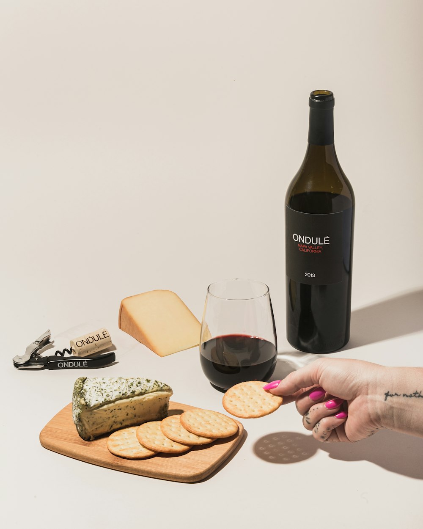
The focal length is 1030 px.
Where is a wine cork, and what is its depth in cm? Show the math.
Position in the image: (91, 343)
Edges: (72, 349), (109, 336)
Size in pixels = √((109 - 72)² + (349 - 336)²) = 39 px
Actual size ≈ 4.7 cm
Depth = focal length · actual size / size in pixels = 1030 · 4.7 / 39 = 124.1 cm
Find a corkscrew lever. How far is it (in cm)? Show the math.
Position in the image: (56, 360)
Edges: (15, 356), (113, 361)
Size in pixels = √((113 - 15)² + (361 - 356)²) = 98 px
Actual size ≈ 11.3 cm
Depth = focal length · actual size / size in pixels = 1030 · 11.3 / 98 = 118.8 cm
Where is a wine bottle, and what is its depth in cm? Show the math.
Position in the image: (319, 240)
Edges: (317, 352), (321, 90)
Size in pixels = √((321 - 317)² + (352 - 90)²) = 262 px
Actual size ≈ 29.1 cm
Depth = focal length · actual size / size in pixels = 1030 · 29.1 / 262 = 114.4 cm
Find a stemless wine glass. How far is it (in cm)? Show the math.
Position in the image: (238, 334)
Edges: (234, 384), (240, 279)
Size in pixels = √((240 - 234)² + (384 - 279)²) = 105 px
Actual size ≈ 11.2 cm
Depth = focal length · actual size / size in pixels = 1030 · 11.2 / 105 = 109.9 cm
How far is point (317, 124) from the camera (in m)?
1.10
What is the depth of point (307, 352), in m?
1.20
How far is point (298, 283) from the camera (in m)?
1.16
